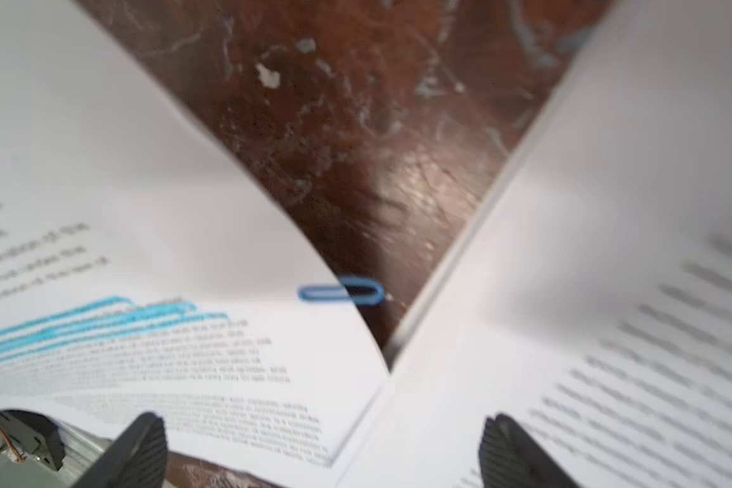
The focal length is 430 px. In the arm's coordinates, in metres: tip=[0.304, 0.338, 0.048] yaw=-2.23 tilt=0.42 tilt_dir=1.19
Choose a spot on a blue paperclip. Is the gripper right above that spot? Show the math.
Blue paperclip: at (341, 294)
Going straight down, the gripper lands at: (374, 306)
Gap right in the picture ≈ -0.011 m
Gap up in the picture ≈ 0.001 m
Picture right, in the arm's axes = (cos(yaw), sin(yaw)) = (cos(-2.23), sin(-2.23)) = (-0.612, -0.790)
Picture up, in the arm's axes = (-sin(yaw), cos(yaw)) = (0.790, -0.612)
Move = gap right × picture right + gap up × picture up = -0.011 × (-0.612, -0.790) + 0.001 × (0.790, -0.612) = (0.008, 0.008) m
Target = tip + move = (0.304, 0.338) + (0.008, 0.008) = (0.312, 0.346) m
Length of the move = √(0.008² + 0.008²) = 0.011 m
Lined up (within 0.02 m)? 0.011 < 0.02, so yes
